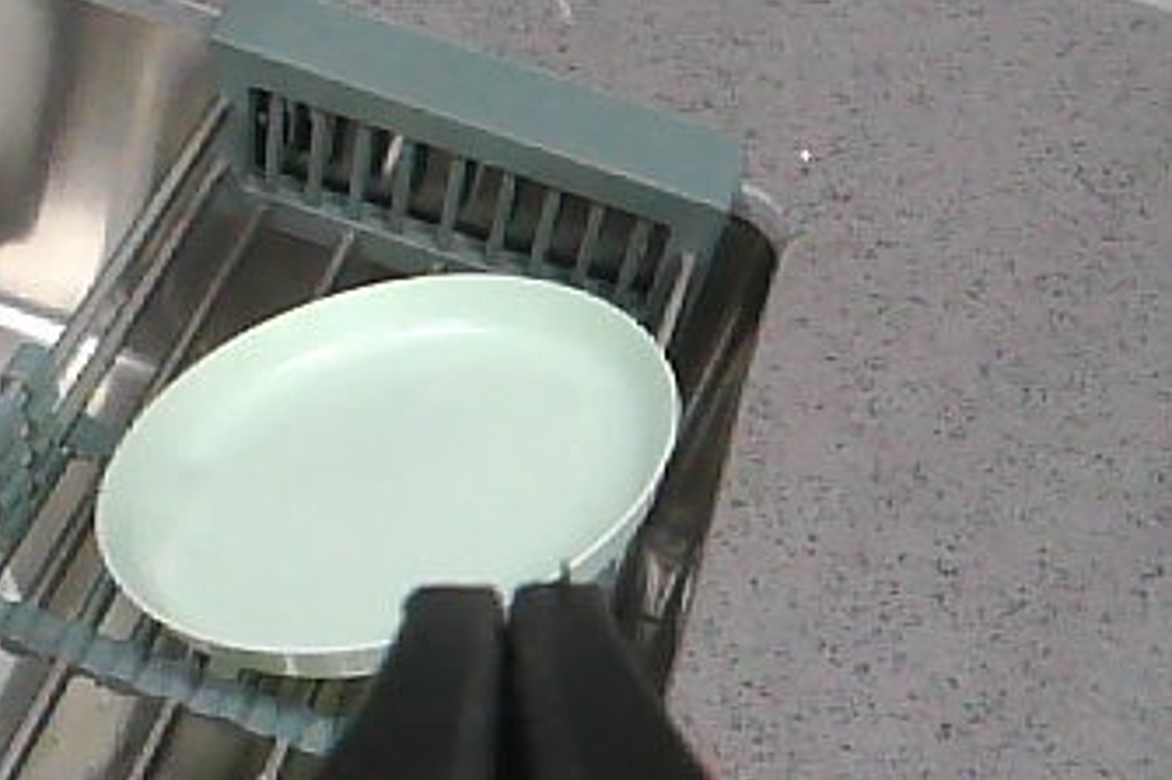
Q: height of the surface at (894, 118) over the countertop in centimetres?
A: 0.0 centimetres
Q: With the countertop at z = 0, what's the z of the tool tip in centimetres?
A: 29.9 centimetres
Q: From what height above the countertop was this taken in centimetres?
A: 40.8 centimetres
